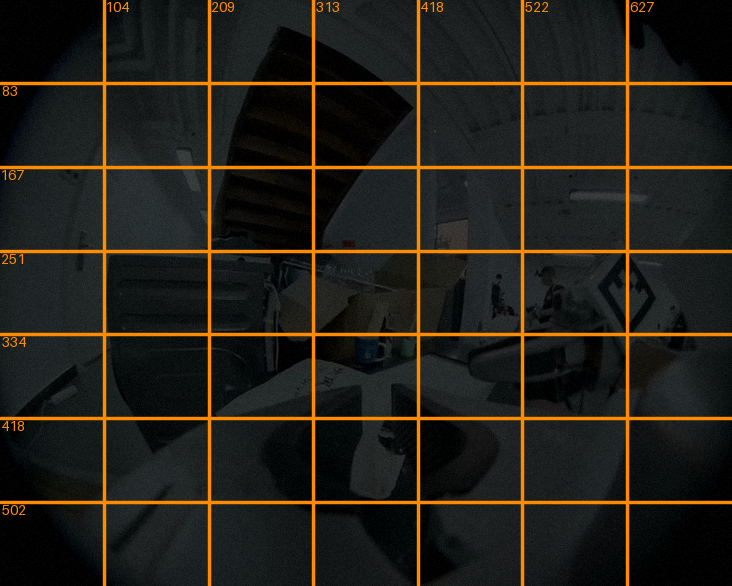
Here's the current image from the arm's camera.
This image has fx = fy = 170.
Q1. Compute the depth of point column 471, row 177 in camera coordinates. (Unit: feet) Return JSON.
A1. {"value_ft": 5.2}

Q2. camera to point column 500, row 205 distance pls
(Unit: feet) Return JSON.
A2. {"value_ft": 7.9}

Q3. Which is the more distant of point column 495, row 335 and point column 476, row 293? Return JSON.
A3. {"value": "point column 476, row 293"}

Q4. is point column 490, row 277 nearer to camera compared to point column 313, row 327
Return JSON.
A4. {"value": false}

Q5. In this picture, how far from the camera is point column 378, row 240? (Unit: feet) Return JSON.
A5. {"value_ft": 5.0}

